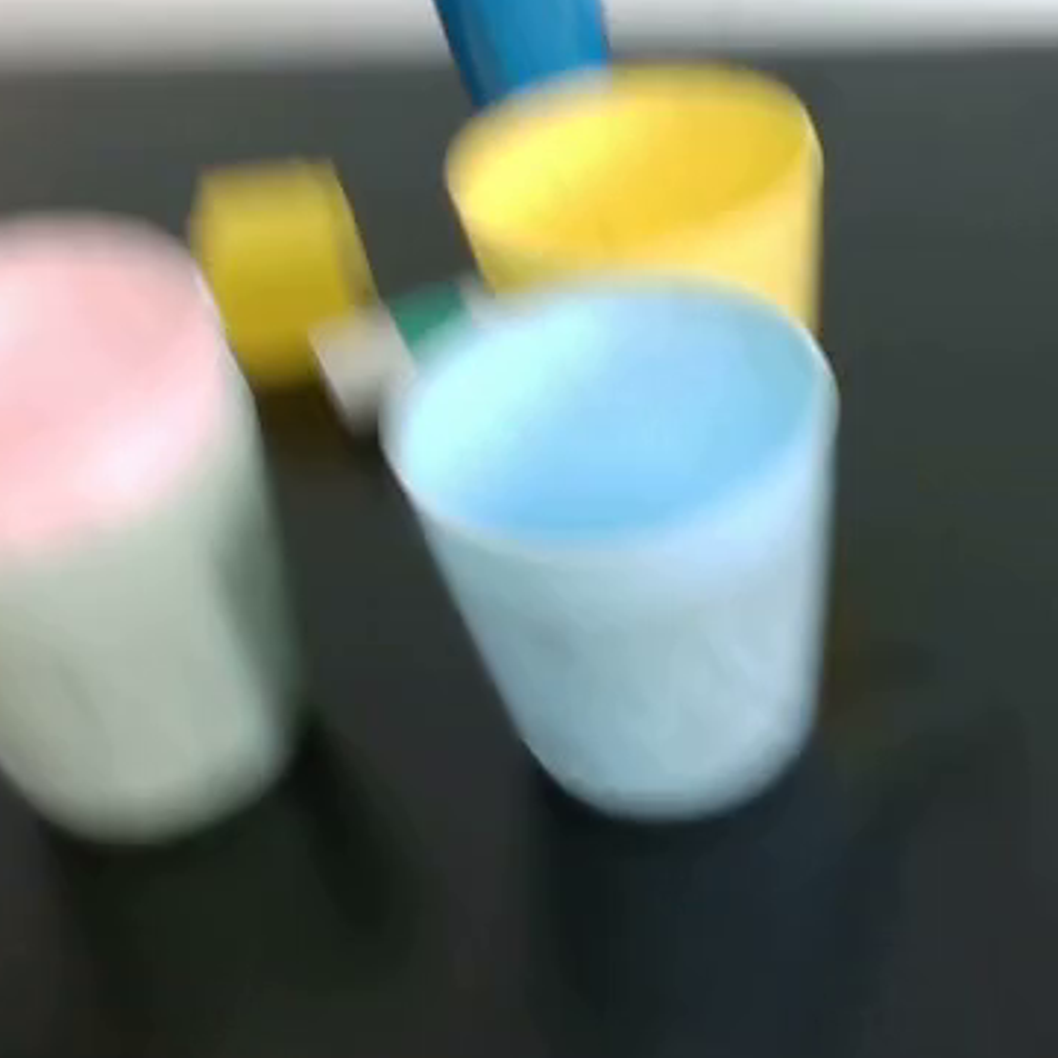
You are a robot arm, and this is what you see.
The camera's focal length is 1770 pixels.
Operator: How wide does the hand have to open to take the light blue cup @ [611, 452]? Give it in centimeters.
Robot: 6.5 cm
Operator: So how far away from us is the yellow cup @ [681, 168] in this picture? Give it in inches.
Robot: 15.3 in
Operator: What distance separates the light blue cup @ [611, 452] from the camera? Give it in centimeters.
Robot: 33.7 cm
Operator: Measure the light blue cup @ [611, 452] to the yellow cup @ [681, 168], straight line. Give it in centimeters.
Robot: 8.3 cm
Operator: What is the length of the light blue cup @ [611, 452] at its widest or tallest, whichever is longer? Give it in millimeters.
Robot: 96 mm
